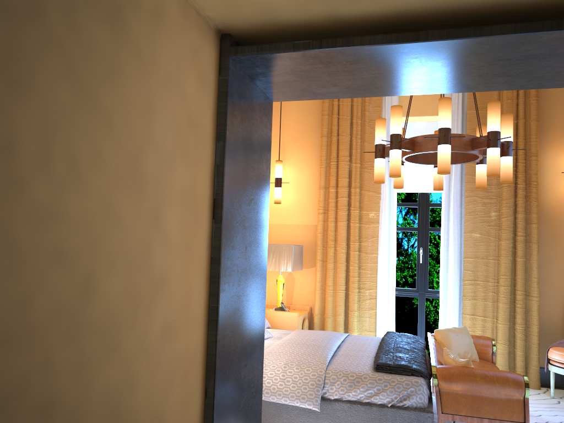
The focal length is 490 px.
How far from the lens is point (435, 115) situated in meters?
5.75

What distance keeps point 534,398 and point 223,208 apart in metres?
4.37

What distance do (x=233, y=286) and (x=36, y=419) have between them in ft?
3.27

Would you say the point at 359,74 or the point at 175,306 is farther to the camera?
the point at 359,74

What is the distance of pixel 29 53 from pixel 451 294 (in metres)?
5.20

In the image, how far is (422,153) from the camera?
13.6ft

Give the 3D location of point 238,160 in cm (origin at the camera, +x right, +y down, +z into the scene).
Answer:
(-18, -25, 196)

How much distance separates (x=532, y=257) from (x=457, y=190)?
1.05 metres

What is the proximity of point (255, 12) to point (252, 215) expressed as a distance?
83 cm

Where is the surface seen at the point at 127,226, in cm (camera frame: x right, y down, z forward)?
(-41, 1, 129)

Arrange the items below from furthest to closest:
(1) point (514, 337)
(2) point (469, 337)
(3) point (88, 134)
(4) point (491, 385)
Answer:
(1) point (514, 337)
(2) point (469, 337)
(4) point (491, 385)
(3) point (88, 134)

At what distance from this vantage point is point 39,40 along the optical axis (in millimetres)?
980

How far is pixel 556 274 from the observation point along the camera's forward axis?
531 cm

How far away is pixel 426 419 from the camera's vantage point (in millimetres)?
3254

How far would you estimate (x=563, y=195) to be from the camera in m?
5.34

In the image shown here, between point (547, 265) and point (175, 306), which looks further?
point (547, 265)

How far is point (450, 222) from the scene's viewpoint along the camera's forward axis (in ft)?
18.2

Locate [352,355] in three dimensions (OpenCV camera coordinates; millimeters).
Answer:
(565, 1068, 3899)

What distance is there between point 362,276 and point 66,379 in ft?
16.0

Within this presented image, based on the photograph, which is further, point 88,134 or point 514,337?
point 514,337

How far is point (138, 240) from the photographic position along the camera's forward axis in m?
1.34

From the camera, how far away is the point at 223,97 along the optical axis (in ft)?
6.03

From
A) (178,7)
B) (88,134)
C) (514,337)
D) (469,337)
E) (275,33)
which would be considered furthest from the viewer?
(514,337)
